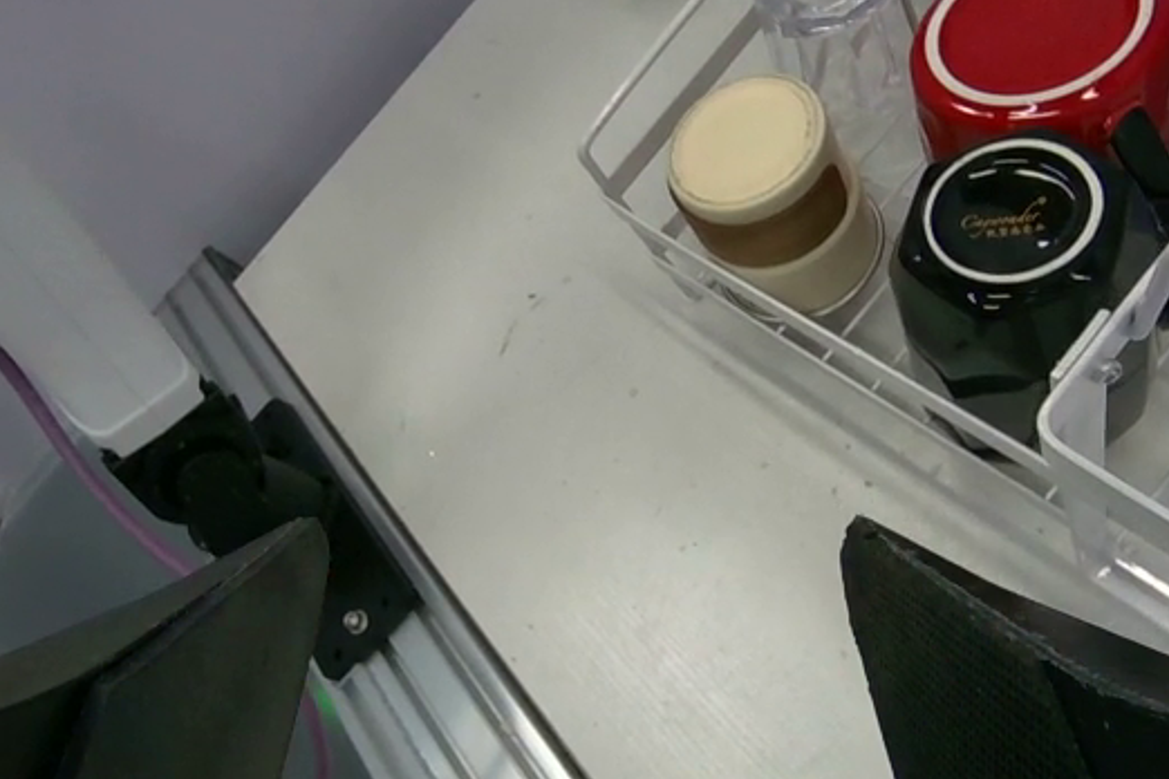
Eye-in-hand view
Taking the camera as the origin, where is the tan cup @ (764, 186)? Express it as x, y, z in centimetres along x right, y up, z backward.
=> 6.5, 8.1, -32.1
Relative to the camera, what is the 3D location of the red mug? Give three values in centimetres along the axes x right, y up, z backward.
=> 15.3, 12.3, -28.8
